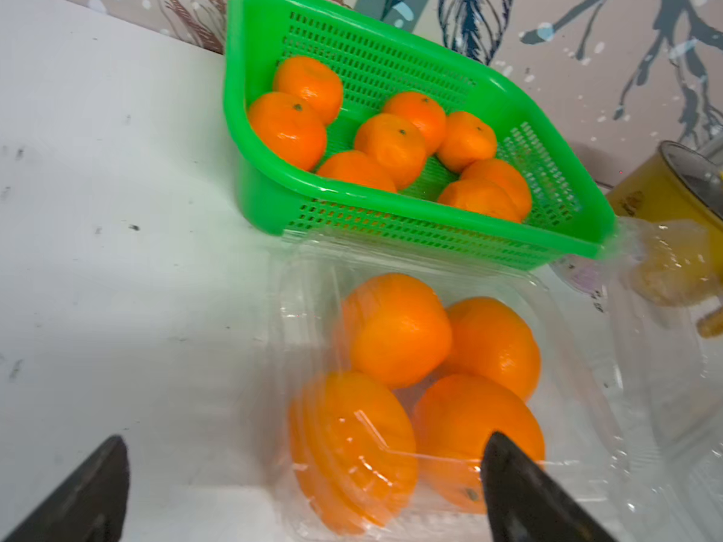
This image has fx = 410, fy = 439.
Prompt: Along the approach axis, how far is the orange at pixel (467, 408) ahead of the jaws? Round it.
Response: Along the tool axis, the orange at pixel (467, 408) sits beyond the tool tip by 10 cm.

Prompt: What is the projected distance from the fingertips to the green basket at pixel (282, 21) along the approach direction? Round it.
Response: Only counting the approach direction, the green basket at pixel (282, 21) is forward of the fingertip plane by 40 cm.

Prompt: Estimate the left/right move needed to align the gripper with the orange at pixel (467, 408). Round it.
Response: Relative to the jaws, the side-to-side position of the orange at pixel (467, 408) is 9 cm to the right.

Prompt: Lining up with the green basket at pixel (282, 21) — what's the left/right and up/down move for the gripper? Round it.
Response: You point straight at the green basket at pixel (282, 21) after moving 2 cm to the left and 7 cm up.

